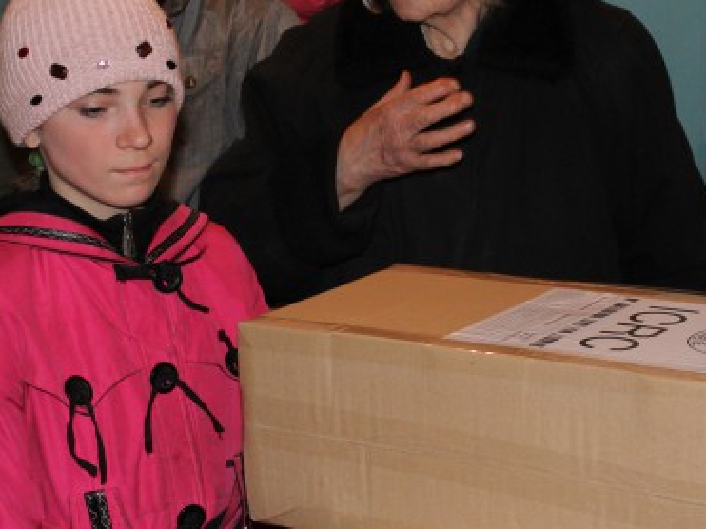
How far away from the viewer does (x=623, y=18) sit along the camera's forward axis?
193 centimetres

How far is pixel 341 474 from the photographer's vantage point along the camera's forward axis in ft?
4.23

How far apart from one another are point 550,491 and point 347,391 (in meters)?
0.21

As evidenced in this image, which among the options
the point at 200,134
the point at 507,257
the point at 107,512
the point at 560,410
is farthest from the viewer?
the point at 200,134

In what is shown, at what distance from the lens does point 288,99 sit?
191 cm

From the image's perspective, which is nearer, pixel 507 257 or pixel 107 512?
pixel 107 512

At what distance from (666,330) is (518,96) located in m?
0.69

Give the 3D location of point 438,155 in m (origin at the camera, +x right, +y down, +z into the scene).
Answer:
(0.10, -0.13, 1.65)

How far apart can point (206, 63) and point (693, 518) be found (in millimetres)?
1954

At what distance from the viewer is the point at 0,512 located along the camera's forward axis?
140cm

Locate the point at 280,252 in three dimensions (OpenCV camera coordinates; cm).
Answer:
(-9, -2, 182)

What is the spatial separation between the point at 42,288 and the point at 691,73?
90.7 inches

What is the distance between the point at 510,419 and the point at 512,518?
89mm

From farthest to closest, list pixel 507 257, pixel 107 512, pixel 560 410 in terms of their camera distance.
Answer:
pixel 507 257 → pixel 107 512 → pixel 560 410

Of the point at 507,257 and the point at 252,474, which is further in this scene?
the point at 507,257

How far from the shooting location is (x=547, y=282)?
1.43 metres

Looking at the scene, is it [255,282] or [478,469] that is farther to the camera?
[255,282]

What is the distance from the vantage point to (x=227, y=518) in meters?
1.53

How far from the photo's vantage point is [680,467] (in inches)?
43.6

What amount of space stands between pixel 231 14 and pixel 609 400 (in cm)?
193

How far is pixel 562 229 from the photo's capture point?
1833 mm

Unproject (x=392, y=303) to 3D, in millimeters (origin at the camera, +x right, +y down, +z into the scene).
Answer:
(38, 37, 1358)

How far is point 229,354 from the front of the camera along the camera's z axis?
1535 mm
